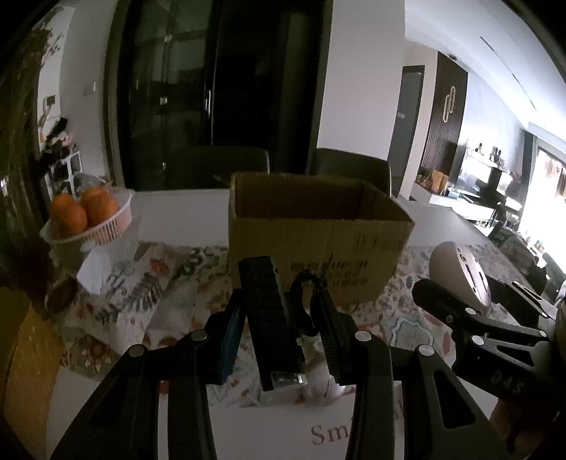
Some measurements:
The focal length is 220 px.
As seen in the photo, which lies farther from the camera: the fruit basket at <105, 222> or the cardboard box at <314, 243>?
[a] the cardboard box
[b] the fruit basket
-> [b] the fruit basket
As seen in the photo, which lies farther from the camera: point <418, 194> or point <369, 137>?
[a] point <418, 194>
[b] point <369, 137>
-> [a] point <418, 194>
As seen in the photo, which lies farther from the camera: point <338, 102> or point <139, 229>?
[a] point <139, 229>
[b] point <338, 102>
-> [b] point <338, 102>
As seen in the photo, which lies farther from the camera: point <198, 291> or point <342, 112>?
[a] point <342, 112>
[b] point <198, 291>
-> [a] point <342, 112>
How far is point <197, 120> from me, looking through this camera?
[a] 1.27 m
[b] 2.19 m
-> [a] 1.27 m
